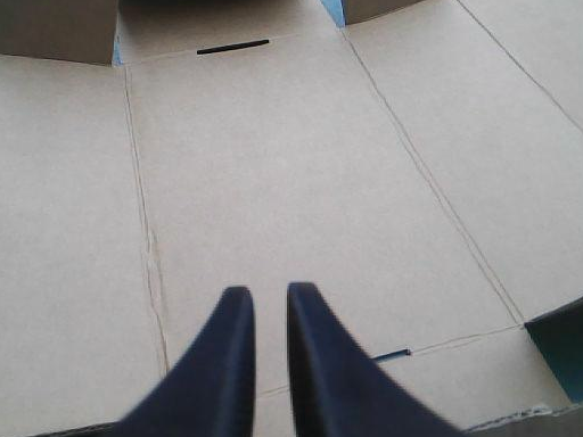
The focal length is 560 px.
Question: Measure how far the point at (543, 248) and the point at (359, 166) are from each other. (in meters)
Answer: 0.117

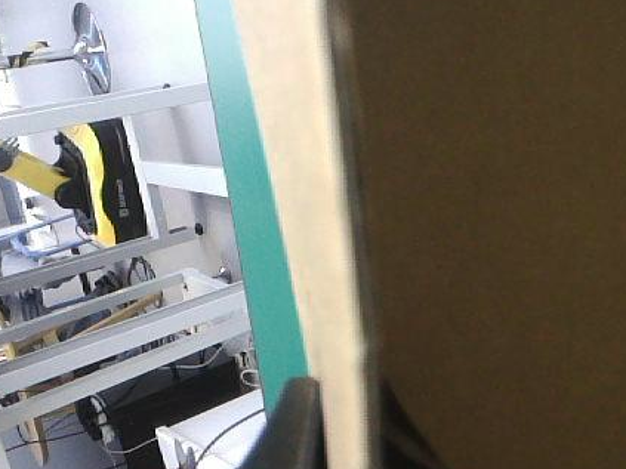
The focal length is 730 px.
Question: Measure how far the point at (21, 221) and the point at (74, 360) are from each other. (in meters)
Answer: 2.116

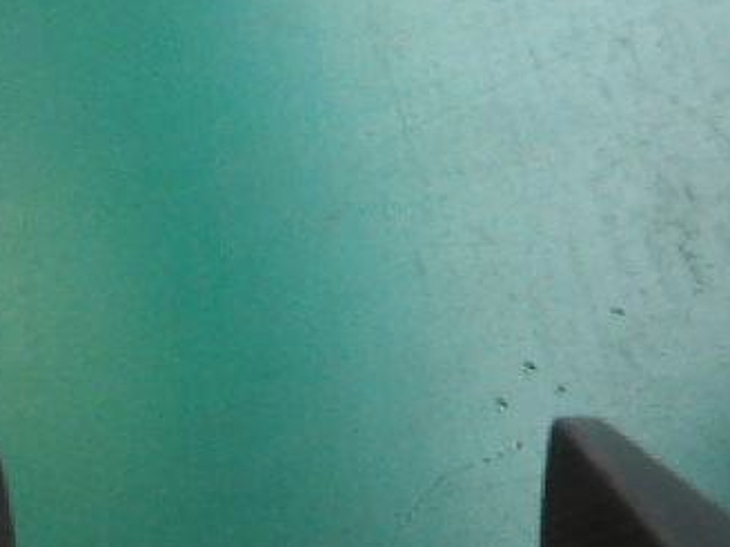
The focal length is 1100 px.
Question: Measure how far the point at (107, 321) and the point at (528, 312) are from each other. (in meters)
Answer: 0.135

